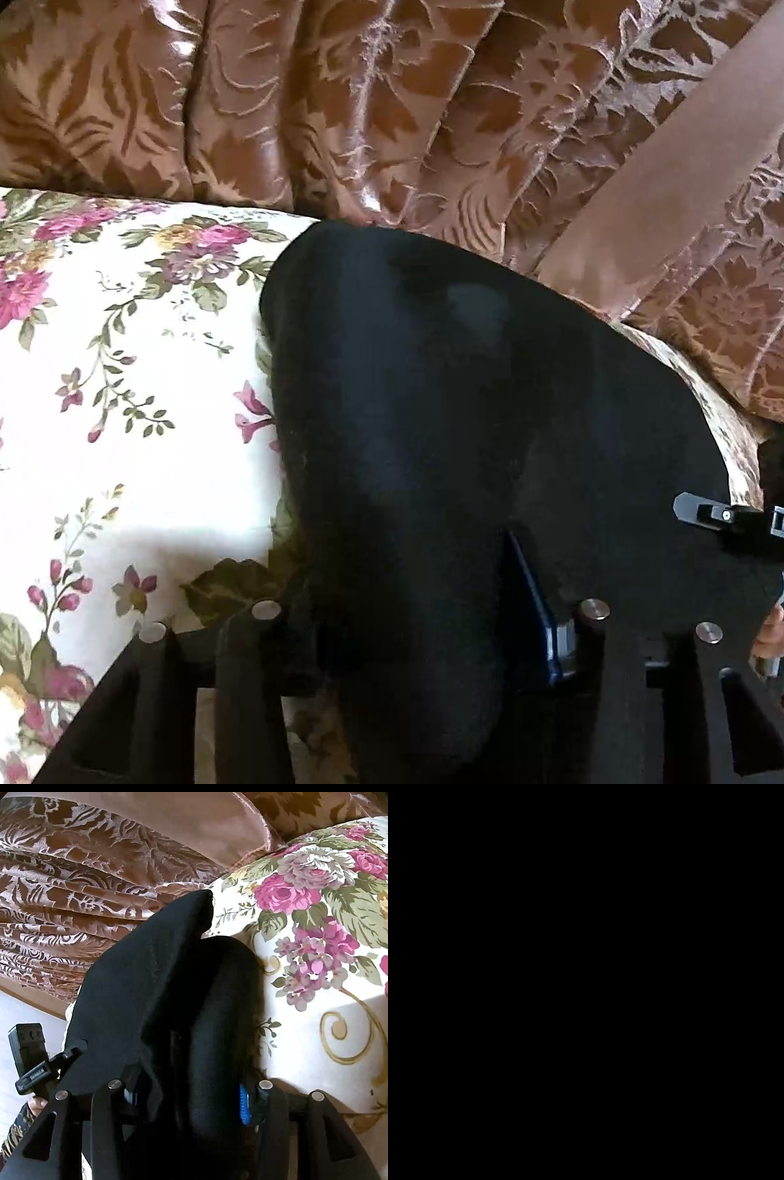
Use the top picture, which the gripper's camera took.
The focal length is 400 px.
nearer item, the brown patterned curtain near (431,110) vs the surface at (725,265)	brown patterned curtain near (431,110)
depth of the surface at (358,161) (cm)	26.0
the surface at (455,710) camera depth (cm)	6.8
the surface at (166,151) depth estimate (cm)	20.3
the surface at (147,328) observed depth (cm)	15.5
the surface at (456,523) range from camera (cm)	10.5
depth at the surface at (247,144) (cm)	22.2
